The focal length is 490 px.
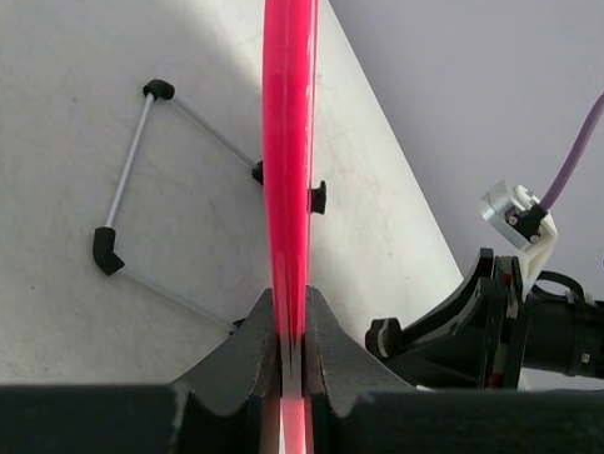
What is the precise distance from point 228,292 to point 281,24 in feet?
0.873

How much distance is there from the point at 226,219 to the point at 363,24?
0.595 m

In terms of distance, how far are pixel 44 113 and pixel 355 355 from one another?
0.243m

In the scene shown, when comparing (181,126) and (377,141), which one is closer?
(181,126)

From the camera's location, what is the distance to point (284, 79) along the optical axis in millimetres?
81

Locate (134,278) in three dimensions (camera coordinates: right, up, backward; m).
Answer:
(-0.093, -0.029, -0.270)

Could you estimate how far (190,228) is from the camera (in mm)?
323

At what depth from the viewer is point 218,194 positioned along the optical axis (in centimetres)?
36.0

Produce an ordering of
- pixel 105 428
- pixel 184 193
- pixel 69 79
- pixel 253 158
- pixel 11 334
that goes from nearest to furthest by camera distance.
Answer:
pixel 105 428
pixel 11 334
pixel 69 79
pixel 184 193
pixel 253 158

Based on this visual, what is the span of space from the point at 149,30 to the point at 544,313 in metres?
0.346

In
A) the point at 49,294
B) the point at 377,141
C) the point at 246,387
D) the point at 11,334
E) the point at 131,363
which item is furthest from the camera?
the point at 377,141

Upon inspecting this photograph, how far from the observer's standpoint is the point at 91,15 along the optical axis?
322 millimetres

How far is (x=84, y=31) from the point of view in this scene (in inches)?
12.26

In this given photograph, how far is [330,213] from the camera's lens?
0.498 metres

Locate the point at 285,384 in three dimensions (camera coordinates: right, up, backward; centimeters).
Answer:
(-0.4, -3.7, -11.4)

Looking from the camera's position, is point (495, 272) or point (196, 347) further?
point (495, 272)

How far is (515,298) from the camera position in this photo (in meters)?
0.322

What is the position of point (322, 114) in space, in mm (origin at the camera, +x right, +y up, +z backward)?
(23, 132, -583)

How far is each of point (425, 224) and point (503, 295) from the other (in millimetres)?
440

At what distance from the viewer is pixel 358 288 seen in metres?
0.487

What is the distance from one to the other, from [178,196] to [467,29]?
621mm

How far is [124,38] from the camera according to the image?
0.340m

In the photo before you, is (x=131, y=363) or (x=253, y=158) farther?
(x=253, y=158)
